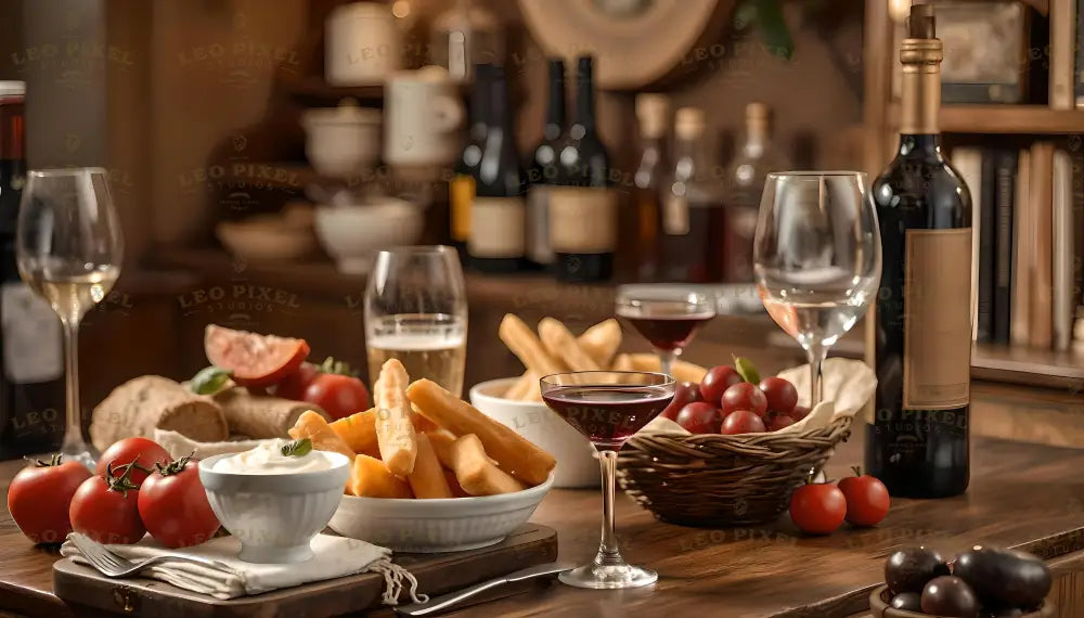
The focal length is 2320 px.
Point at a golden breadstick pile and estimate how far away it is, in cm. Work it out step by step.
Pixel: (426, 443)
Endpoints: (298, 422), (554, 465)
Apparent size = sqrt((554 - 298)^2 + (465 - 422)^2) = 260 px
Real size ≈ 16.6 cm
Distance = focal length * real size / apparent size = 2320 * 16.6 / 260 = 148.1 cm
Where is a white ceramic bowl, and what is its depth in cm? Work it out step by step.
Pixel: (437, 519)
Endpoints: (331, 526), (537, 506)
Apparent size = sqrt((537 - 331)^2 + (526 - 506)^2) = 207 px
Real size ≈ 12.9 cm
Distance = focal length * real size / apparent size = 2320 * 12.9 / 207 = 144.6 cm
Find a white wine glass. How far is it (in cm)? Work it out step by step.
Pixel: (69, 266)
Endpoints: (65, 170), (80, 461)
Apparent size = sqrt((80 - 65)^2 + (461 - 170)^2) = 291 px
Real size ≈ 21.3 cm
Distance = focal length * real size / apparent size = 2320 * 21.3 / 291 = 169.8 cm
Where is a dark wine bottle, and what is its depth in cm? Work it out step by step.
Pixel: (582, 195)
Endpoints: (582, 280), (584, 56)
Apparent size = sqrt((584 - 582)^2 + (280 - 56)^2) = 224 px
Real size ≈ 27.6 cm
Distance = focal length * real size / apparent size = 2320 * 27.6 / 224 = 285.9 cm
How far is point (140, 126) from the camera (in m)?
3.516
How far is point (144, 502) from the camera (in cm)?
143.2
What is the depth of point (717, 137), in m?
2.875
